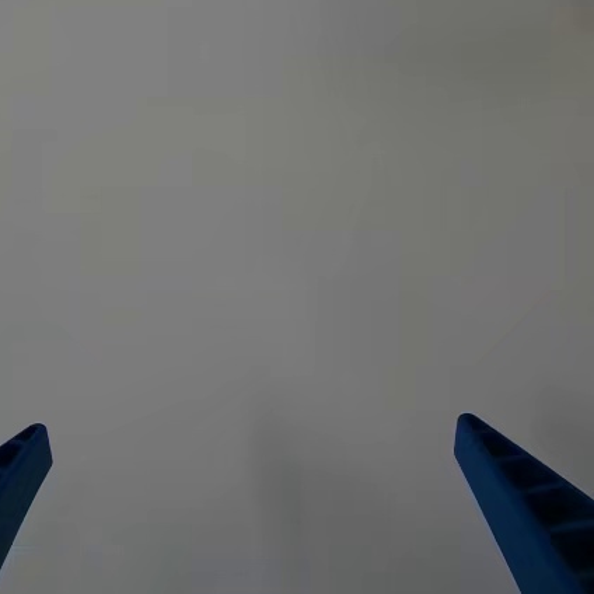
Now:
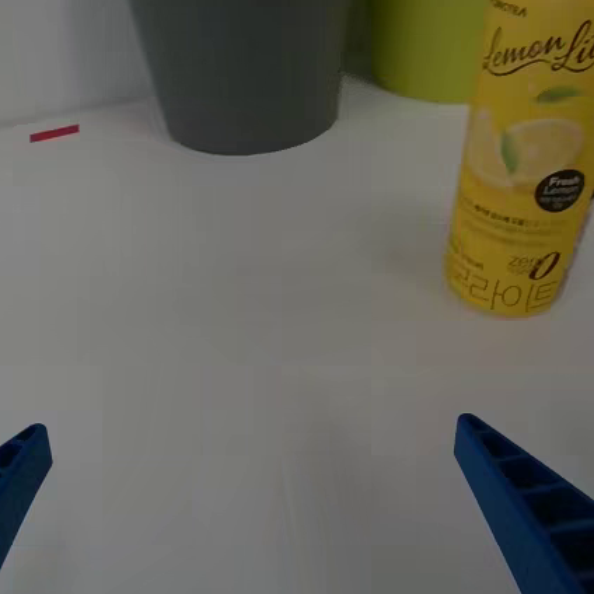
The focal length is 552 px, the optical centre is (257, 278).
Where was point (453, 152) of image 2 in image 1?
out of view
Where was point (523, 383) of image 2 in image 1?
out of view
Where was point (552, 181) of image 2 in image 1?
out of view
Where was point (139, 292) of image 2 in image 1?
[312, 58]
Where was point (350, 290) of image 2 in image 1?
[551, 54]
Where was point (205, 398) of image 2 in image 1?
[385, 150]
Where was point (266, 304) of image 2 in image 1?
[451, 68]
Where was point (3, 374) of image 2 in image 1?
[184, 128]
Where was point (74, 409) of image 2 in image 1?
[254, 157]
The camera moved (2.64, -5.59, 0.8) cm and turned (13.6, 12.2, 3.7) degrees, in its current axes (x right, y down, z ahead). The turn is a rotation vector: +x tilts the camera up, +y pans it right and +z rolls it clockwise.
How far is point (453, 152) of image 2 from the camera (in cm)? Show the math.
In image 1: out of view, so can't triangulate
Depth by eye ~ 42.0 cm
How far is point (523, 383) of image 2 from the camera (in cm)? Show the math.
In image 1: out of view, so can't triangulate
Depth by eye ~ 25.3 cm
